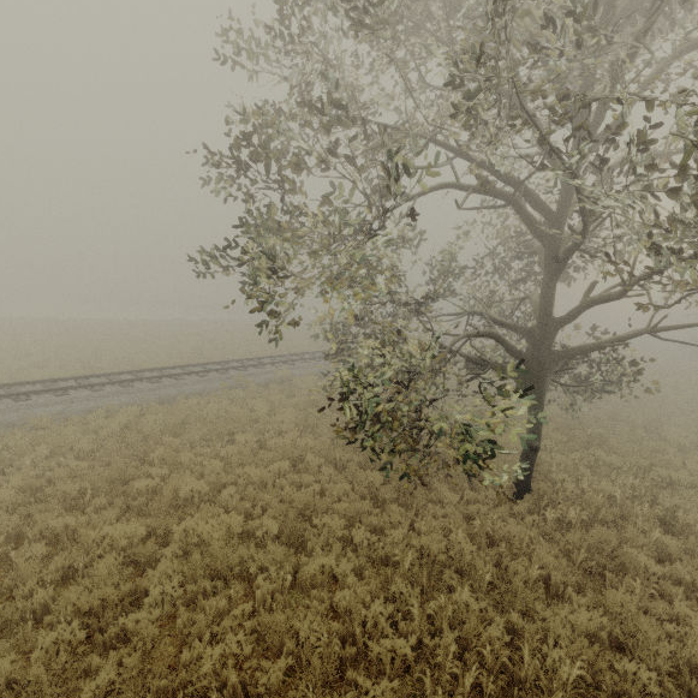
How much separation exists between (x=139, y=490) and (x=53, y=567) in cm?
281

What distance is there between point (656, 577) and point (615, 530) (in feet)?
5.26

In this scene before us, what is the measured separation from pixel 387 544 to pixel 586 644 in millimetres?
3435

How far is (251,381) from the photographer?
58.7 ft

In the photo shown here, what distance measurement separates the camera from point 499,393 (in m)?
6.13

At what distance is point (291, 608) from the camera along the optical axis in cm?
613

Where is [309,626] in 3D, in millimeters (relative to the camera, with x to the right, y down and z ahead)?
(-574, 4054, 5496)

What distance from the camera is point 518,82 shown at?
5.29m

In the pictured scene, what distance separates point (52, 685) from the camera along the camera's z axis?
450cm

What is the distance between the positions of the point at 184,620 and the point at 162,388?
1213 cm

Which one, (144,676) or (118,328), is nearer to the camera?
(144,676)

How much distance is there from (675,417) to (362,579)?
17.0 meters

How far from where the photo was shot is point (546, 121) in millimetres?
12118

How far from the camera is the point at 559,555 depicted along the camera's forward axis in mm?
7302

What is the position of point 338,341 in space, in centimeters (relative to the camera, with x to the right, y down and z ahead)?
(-33, -20, 1218)

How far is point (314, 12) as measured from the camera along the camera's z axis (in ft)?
22.9

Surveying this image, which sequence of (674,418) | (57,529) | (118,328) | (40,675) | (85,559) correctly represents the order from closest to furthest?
1. (40,675)
2. (85,559)
3. (57,529)
4. (674,418)
5. (118,328)

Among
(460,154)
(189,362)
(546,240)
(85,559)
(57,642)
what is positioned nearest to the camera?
(57,642)

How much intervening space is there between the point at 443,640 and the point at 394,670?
2.50ft

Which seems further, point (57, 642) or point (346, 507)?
point (346, 507)

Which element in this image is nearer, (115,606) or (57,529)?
(115,606)

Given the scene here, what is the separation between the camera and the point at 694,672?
208 inches

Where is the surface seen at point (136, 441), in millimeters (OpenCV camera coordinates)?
(-6054, 2665, 11081)
